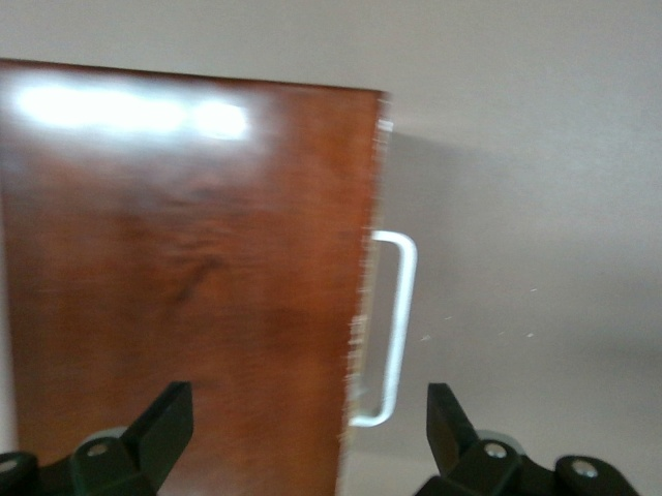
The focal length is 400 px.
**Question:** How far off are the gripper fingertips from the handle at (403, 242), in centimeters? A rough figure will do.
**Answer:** 32 cm

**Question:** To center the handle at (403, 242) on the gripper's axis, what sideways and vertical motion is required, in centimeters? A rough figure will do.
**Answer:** 9 cm to the right, 5 cm up

